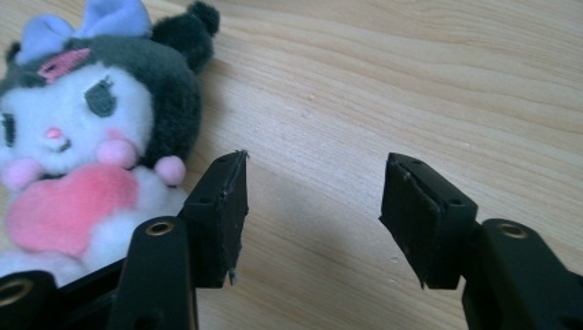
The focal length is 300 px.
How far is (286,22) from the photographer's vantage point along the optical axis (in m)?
0.170

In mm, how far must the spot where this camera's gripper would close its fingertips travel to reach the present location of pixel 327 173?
28

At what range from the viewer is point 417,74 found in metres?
0.164

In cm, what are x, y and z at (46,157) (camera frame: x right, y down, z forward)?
(-7.3, -0.3, 8.8)

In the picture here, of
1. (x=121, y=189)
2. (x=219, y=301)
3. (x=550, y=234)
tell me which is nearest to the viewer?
(x=121, y=189)

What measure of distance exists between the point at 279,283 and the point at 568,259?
13.1 centimetres

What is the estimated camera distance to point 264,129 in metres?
0.145

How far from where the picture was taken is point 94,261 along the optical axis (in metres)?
0.074

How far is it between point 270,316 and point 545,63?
0.678 ft

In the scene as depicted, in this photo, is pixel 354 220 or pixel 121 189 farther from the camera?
pixel 354 220

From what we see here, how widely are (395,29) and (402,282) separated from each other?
0.139 meters

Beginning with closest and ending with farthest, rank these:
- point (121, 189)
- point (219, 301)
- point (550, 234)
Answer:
point (121, 189) → point (219, 301) → point (550, 234)

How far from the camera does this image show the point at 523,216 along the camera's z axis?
13.9 centimetres

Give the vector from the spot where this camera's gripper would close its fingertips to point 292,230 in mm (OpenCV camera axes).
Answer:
(-8, 20, 16)

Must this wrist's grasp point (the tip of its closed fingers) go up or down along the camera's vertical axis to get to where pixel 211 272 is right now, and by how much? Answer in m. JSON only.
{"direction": "down", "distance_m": 0.018}

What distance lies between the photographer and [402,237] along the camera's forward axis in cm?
9.0

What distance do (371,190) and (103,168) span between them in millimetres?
106

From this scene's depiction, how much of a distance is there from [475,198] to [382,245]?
52mm

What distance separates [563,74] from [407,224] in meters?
0.167

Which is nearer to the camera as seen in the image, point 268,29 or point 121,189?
point 121,189

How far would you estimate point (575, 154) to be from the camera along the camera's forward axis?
15.4cm

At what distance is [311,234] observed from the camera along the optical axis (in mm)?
129

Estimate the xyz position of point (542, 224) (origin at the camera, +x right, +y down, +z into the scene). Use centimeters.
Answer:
(11.8, 2.8, 13.9)

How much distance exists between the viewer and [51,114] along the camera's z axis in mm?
89

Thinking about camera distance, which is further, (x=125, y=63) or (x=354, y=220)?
(x=354, y=220)

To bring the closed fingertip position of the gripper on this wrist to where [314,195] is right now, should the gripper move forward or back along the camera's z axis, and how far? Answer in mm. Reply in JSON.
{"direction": "forward", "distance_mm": 22}

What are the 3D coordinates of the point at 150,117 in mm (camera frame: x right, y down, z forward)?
(-44, -15, 94)
